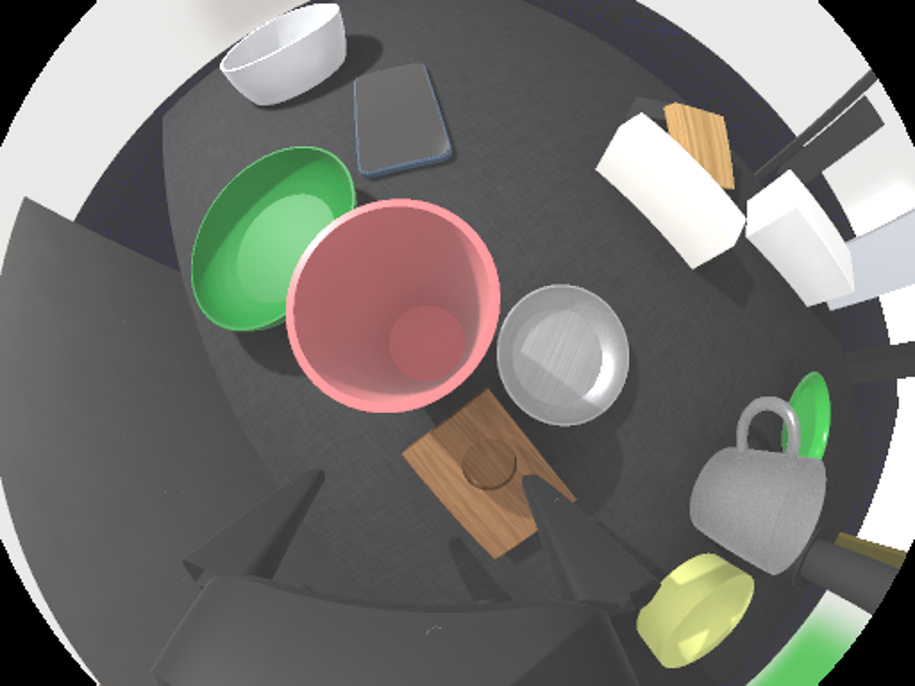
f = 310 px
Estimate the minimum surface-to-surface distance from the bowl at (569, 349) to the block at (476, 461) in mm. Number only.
7
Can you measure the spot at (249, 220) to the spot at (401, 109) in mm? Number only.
162
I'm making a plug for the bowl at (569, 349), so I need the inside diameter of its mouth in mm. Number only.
81
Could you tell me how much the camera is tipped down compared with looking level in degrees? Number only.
82
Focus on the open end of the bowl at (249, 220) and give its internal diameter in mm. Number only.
139
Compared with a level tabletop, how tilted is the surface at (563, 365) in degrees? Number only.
0
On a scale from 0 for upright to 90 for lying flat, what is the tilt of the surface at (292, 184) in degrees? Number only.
56
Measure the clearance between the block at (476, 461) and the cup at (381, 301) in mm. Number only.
15
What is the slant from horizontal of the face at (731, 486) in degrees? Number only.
88
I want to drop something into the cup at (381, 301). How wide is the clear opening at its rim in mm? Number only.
63
